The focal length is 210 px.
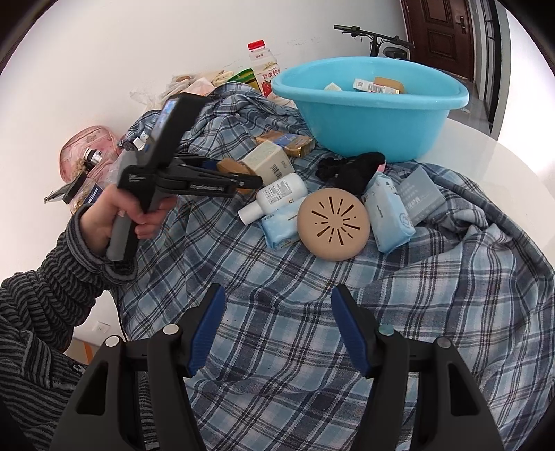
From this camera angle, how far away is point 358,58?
0.303 metres

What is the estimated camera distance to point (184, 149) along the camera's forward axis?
0.412 m

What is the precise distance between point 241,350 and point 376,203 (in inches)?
8.28

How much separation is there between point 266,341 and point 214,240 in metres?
0.158

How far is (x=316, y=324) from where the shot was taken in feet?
0.628

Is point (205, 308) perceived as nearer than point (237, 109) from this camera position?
Yes

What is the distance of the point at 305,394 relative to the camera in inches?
6.03

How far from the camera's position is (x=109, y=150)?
1.516 feet

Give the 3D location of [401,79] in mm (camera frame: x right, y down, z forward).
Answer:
(243, -298, 280)

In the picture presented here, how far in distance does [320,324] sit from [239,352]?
8.9cm

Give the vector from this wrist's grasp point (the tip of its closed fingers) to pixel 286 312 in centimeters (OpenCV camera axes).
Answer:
(0.9, 4.1, 6.9)

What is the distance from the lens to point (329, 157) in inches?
11.70

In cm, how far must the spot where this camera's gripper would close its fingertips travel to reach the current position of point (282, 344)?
9.5

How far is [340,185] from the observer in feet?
0.804

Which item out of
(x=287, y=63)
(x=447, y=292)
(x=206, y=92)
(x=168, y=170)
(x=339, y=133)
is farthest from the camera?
(x=287, y=63)

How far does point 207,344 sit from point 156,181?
0.163 metres

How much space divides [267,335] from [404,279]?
0.469 ft

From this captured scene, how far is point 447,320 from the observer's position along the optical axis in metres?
0.140

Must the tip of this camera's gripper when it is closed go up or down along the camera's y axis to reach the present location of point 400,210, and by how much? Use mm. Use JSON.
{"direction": "up", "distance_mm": 58}

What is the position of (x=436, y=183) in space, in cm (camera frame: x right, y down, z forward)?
(19.4, -5.9, 19.9)

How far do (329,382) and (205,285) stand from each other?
0.604 feet

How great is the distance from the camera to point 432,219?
0.593ft

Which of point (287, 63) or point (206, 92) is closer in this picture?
point (206, 92)

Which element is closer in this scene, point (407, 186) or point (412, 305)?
point (412, 305)

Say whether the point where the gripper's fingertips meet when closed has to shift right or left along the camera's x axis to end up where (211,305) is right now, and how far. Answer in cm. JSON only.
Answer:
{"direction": "left", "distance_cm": 3.2}

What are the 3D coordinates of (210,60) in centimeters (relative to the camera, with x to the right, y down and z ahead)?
(-27.4, -72.1, 64.2)

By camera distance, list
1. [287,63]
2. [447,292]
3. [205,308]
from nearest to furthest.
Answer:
[205,308] < [447,292] < [287,63]
